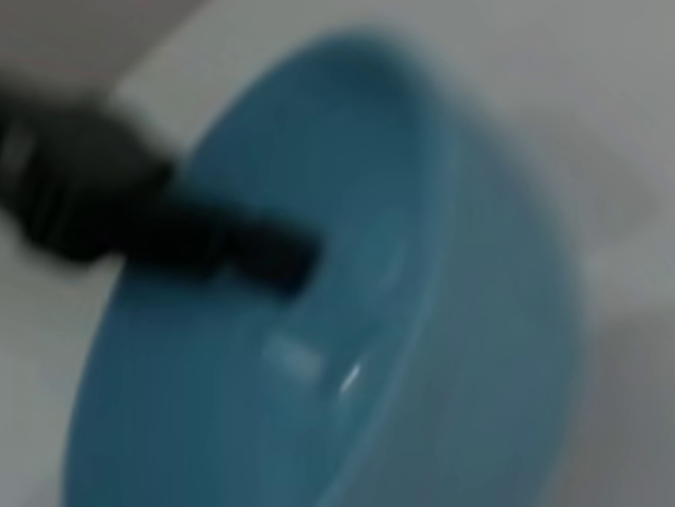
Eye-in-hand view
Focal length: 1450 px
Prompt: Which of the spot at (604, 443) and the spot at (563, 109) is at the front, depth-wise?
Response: Comparing the spot at (604, 443) with the spot at (563, 109), the nearer to the camera is the spot at (604, 443).

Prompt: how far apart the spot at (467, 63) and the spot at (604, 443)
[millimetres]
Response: The spot at (604, 443) lies at a distance from the spot at (467, 63) of about 237 mm.

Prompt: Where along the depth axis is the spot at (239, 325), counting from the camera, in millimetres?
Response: From where the picture was taken, the spot at (239, 325) is about 416 mm away.

